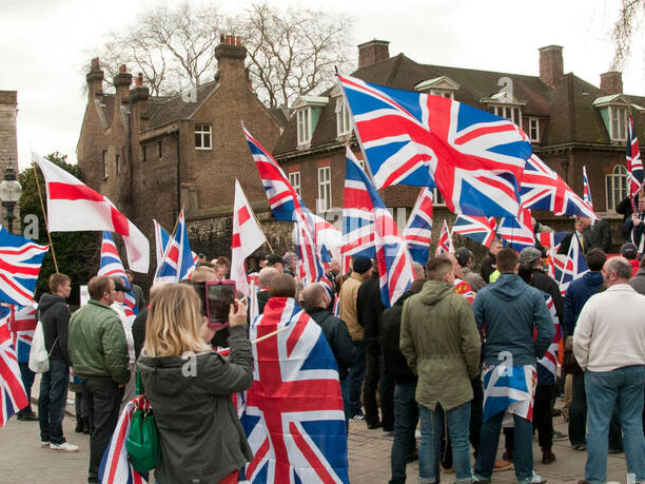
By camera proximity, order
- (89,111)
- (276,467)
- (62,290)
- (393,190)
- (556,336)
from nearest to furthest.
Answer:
(276,467), (556,336), (62,290), (393,190), (89,111)

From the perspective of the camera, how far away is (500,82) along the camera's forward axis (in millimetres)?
51431

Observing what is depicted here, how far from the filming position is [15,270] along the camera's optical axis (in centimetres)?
1144

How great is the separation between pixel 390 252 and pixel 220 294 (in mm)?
3390

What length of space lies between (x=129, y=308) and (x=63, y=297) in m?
1.51

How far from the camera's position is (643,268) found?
380 inches

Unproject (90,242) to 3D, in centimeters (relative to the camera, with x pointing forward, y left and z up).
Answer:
(4858, 1092, -1)

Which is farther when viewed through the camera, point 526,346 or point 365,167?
point 365,167

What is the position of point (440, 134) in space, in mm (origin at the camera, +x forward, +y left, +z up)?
(10054, -1153, 1051)

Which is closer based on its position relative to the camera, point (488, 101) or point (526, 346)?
point (526, 346)

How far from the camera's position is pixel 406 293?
32.4ft

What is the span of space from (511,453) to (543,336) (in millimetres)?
1656

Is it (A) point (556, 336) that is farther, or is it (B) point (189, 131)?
(B) point (189, 131)

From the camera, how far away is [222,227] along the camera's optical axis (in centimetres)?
4107

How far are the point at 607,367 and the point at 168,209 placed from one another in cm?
4529

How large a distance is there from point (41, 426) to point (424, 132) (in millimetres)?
6002

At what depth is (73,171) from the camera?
6152 centimetres

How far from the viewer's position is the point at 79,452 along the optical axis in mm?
11961

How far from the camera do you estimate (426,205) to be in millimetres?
10503

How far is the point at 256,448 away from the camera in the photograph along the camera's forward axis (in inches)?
325

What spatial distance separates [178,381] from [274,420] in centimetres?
309

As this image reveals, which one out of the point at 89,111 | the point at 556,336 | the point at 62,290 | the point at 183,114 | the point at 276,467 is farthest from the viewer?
the point at 89,111

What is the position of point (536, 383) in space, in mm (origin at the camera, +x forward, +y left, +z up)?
(9784, -2066, -1360)
